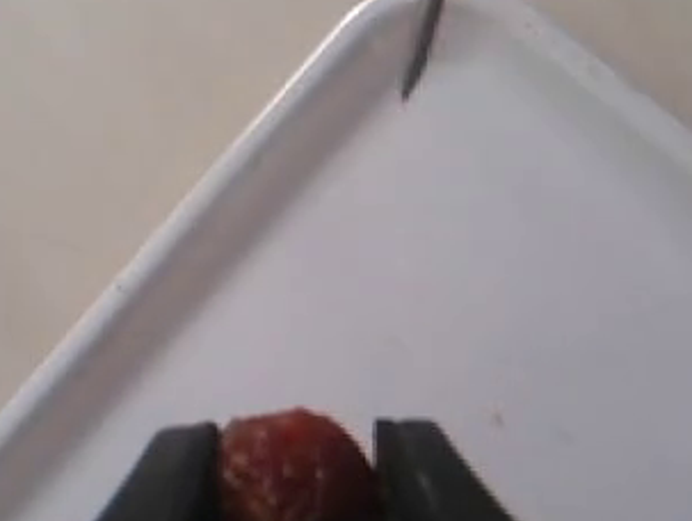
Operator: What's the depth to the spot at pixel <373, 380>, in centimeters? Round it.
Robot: 27 cm
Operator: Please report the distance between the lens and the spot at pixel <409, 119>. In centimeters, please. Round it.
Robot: 27 cm
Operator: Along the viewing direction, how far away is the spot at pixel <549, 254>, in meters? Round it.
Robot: 0.26 m
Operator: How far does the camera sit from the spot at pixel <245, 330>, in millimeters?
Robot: 274 mm
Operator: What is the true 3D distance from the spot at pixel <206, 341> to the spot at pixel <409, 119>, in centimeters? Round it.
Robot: 7 cm
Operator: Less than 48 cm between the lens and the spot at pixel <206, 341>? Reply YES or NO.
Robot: YES
